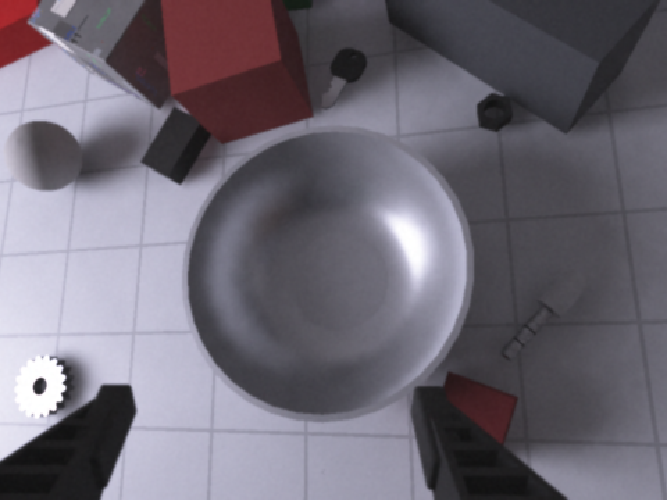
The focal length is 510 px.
**Question:** Find how much the key is above or below the end effector axis, per the wrist camera.
**Answer:** You need 5.4 cm up.

**Question:** Tell me how far into the scene the cube at [482, 404] sits, measured from the camera.
**Answer:** Its depth is about 21.1 cm.

**Question:** To aim at the block at [177, 146], where should the TCP go, across and up or down?
**Answer:** Move the gripper 6.8 cm left and 1.6 cm up.

**Question:** Starting from the current fingertip position, how should the arm move in the gripper frame to reach the block at [235, 65]?
**Answer:** Looks like 2.6 cm left, 6.6 cm up and 15.2 cm forward.

**Question:** need to line up on the nut at [491, 103], how much each way
**Answer:** Roughly 10.4 cm right and 4.6 cm up.

**Question:** remaining end effector advance to the key?
**Answer:** Still 19.8 cm.

**Question:** Which way is the bowl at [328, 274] from the fingertips, left or right, and how far?
**Answer:** Estimate: 1.9 cm right.

